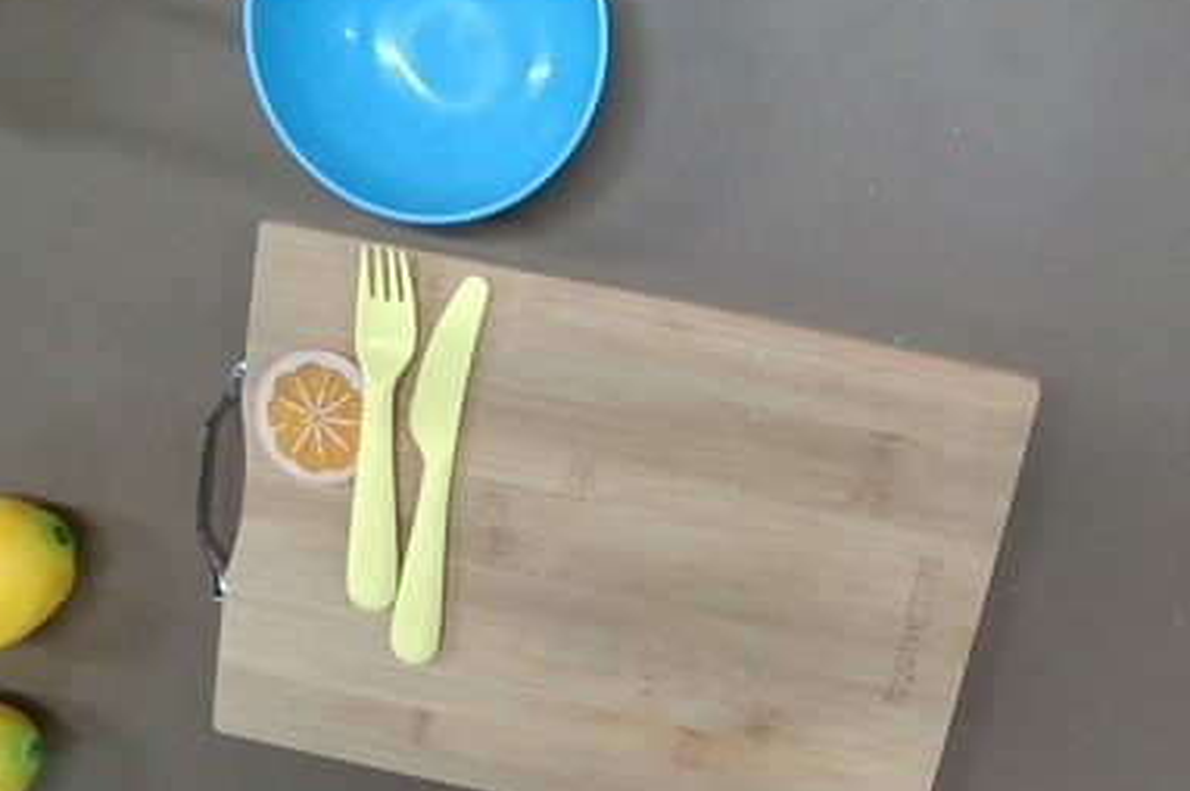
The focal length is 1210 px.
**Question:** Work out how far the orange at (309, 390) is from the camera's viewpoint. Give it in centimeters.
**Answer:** ~51.4 cm

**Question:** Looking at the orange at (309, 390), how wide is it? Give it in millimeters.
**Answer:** ~46 mm

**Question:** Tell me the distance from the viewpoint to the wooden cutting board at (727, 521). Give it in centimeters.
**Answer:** ~51.6 cm

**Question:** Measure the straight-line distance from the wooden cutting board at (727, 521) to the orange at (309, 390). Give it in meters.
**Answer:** ~0.186 m

